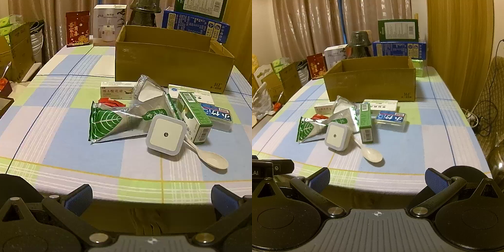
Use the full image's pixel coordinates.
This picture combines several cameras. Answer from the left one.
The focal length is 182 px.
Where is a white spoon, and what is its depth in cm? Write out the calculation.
Position in the image: (211, 158)
Edge pixels: (188, 145), (227, 168)
Size in the image = sqrt((227 - 188)**2 + (168 - 145)**2) = 45 px
True size ~ 8.7 cm
Distance = focal length * true size / size in the image = 182 * 8.7 / 45 = 35.2 cm
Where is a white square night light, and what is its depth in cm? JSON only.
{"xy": [166, 135], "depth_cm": 31.9}
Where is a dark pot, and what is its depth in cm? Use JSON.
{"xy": [144, 9], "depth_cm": 55.3}
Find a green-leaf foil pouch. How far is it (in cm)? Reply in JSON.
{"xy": [104, 123], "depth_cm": 33.2}
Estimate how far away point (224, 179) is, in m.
0.311
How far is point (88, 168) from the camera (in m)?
0.293
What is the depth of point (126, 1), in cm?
124.4
